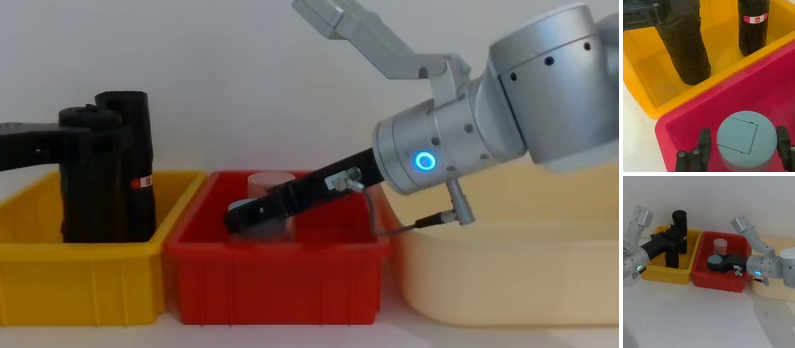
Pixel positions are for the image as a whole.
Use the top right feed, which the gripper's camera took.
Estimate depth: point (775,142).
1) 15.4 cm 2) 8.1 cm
1
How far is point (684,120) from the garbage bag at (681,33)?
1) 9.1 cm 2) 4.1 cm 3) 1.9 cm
1
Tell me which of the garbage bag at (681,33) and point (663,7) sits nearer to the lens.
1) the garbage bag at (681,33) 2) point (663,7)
2
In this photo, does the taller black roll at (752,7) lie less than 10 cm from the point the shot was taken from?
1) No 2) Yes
1
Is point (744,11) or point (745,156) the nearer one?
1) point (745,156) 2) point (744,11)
1
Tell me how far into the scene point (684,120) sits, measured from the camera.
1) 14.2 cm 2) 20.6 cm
2
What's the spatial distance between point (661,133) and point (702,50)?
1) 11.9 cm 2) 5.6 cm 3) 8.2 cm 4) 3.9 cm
1
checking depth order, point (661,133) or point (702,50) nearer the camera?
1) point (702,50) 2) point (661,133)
2
